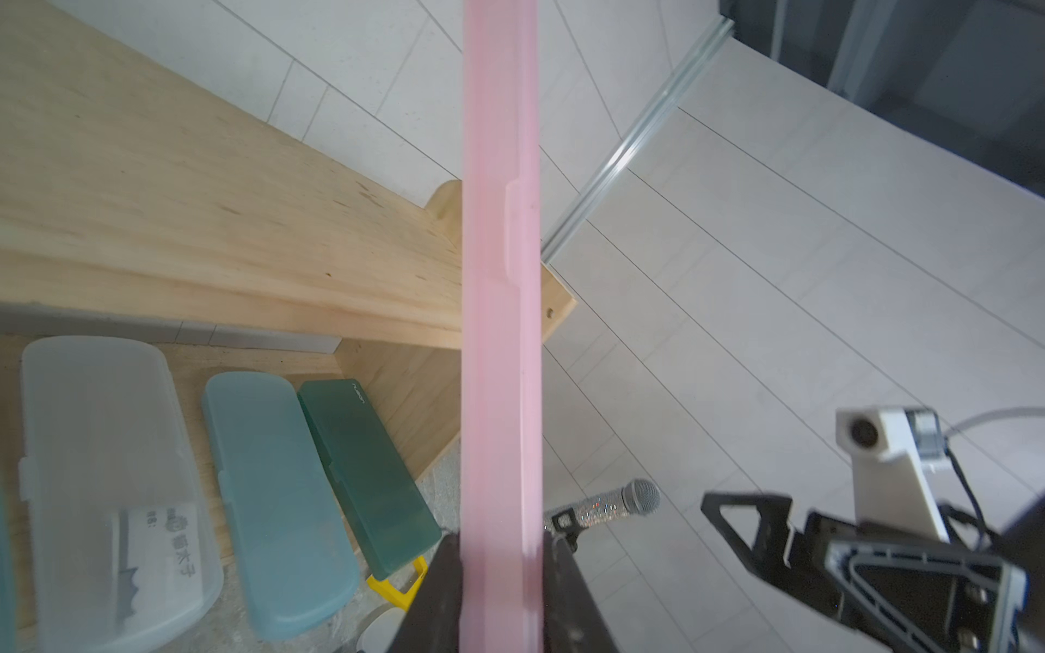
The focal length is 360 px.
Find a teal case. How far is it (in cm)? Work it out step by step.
Location: (389, 518)
Edges: (326, 380), (410, 561)
Size in the image = √((410 − 326)² + (561 − 380)²) = 200 px
Actual size ≈ 19.4 cm
Distance = focal length × actual size / size in the image = 360 × 19.4 / 200 = 34.9 cm
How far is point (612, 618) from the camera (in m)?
0.715
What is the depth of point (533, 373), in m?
0.101
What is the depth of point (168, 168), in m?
0.155
